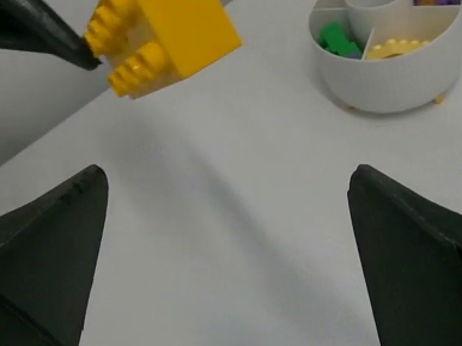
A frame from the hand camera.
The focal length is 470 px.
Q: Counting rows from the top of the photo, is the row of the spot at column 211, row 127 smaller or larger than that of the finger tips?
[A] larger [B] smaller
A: [B] smaller
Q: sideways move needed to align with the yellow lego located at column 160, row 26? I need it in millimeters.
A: Left: 15 millimeters.
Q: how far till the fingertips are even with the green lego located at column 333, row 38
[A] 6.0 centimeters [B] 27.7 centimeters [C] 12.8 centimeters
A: [B] 27.7 centimeters
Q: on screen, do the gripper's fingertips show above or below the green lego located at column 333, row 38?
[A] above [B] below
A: [B] below
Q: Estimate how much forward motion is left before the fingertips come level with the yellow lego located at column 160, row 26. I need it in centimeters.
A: 0.5 centimeters.
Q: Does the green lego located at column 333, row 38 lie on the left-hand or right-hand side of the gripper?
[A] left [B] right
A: [B] right
